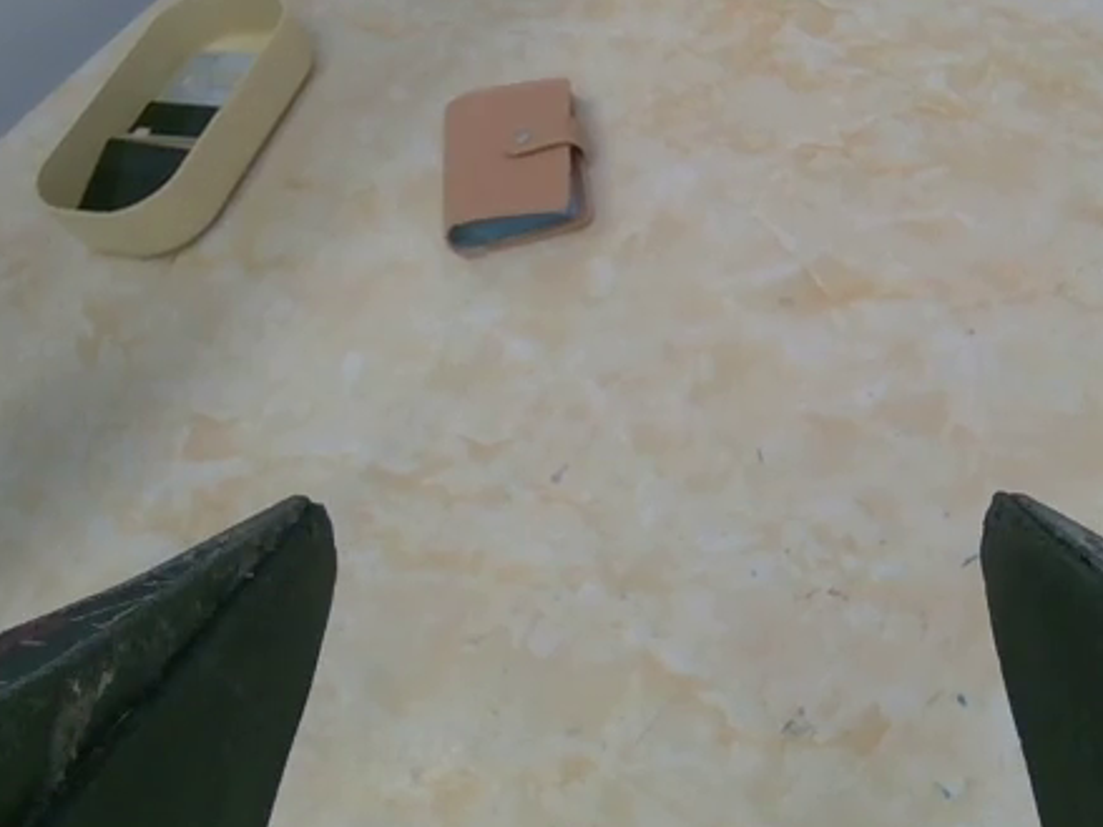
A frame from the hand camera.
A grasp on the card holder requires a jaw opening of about 3.0 in.
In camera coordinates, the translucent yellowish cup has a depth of 26.6 in.
